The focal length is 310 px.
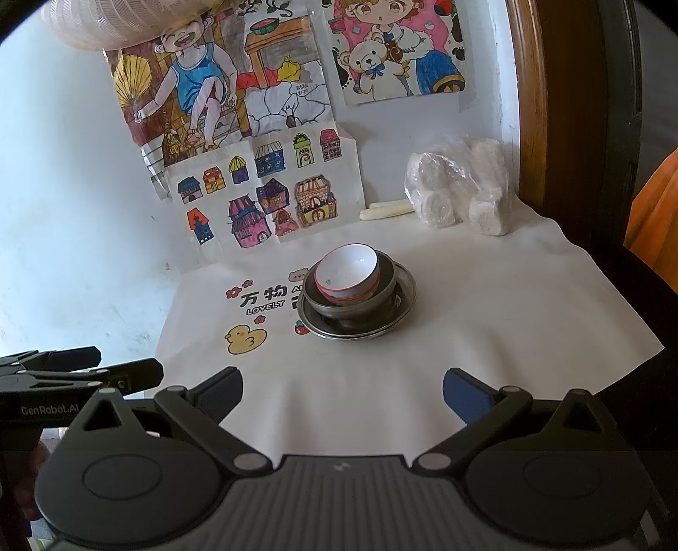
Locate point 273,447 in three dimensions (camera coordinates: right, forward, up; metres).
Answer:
(-0.074, 0.304, -0.167)

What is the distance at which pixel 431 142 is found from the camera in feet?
1.82

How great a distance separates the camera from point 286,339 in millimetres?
427

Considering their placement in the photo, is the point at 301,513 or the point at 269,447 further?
the point at 269,447

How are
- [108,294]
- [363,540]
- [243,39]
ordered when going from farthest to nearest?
[108,294] > [243,39] > [363,540]

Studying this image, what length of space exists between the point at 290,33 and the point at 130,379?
1.797 feet

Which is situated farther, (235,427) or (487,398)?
(235,427)

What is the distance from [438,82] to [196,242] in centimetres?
58.9

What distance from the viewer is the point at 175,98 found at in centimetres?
41.2

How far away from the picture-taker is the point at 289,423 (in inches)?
12.82

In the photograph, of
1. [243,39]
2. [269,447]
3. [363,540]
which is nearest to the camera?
[363,540]

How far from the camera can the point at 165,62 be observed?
360mm

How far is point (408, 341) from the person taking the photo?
1.238 ft

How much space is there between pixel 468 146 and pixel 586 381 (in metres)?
0.41

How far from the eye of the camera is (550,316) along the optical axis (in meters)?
0.35

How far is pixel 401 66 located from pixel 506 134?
0.27 meters

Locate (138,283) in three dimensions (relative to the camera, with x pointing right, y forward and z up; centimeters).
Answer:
(-48.6, 62.9, 2.3)

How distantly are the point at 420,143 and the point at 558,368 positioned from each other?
477mm

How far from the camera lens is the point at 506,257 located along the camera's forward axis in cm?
45.3

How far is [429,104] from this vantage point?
0.51 metres

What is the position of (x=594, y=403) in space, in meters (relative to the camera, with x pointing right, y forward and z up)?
(0.075, 0.066, -0.033)

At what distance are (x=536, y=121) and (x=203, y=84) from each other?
1.991 ft

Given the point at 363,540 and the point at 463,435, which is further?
the point at 463,435
